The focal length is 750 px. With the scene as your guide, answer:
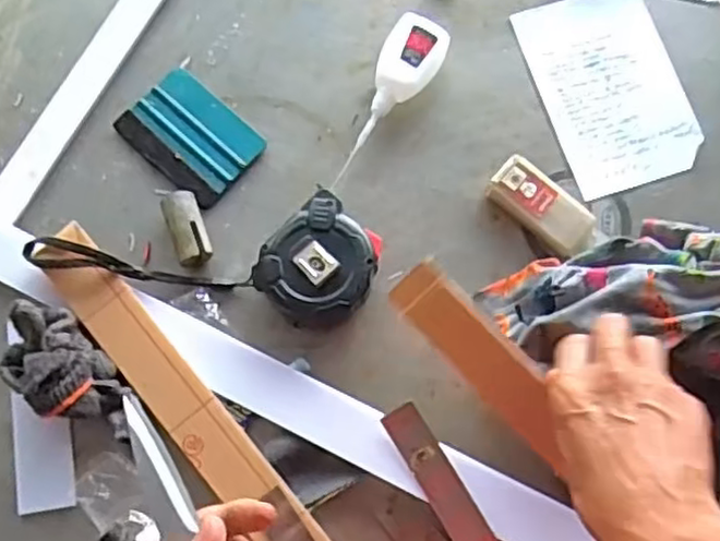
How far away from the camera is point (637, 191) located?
1.866 feet

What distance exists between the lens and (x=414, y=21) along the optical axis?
57.3cm

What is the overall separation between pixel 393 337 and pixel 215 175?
0.593ft

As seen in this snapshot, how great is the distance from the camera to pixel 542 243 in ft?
1.817

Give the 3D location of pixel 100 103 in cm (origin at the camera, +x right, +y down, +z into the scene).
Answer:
(-19.9, -12.9, 58.3)

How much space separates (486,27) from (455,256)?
190mm

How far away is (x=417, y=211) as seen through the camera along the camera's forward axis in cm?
57.0

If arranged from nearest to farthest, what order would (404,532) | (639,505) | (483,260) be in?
(639,505) → (404,532) → (483,260)

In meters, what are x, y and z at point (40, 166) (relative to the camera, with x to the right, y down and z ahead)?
(-0.241, -0.079, 0.571)

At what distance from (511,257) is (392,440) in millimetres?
165

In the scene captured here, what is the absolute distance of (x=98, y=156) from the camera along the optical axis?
1.889ft

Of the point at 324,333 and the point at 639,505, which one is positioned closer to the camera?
the point at 639,505

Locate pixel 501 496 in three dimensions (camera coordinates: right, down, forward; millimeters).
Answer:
(98, 156, 518)

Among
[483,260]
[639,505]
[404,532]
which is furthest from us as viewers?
[483,260]

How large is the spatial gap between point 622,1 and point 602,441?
38.7 centimetres

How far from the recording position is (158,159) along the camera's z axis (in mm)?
572

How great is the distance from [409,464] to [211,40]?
35.8cm

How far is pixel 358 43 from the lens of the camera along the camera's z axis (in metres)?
0.605

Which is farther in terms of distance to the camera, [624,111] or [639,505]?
[624,111]

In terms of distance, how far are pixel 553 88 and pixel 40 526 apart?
19.53 inches

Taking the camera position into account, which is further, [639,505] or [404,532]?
[404,532]

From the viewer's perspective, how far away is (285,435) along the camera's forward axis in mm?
523

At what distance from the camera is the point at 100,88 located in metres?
0.584
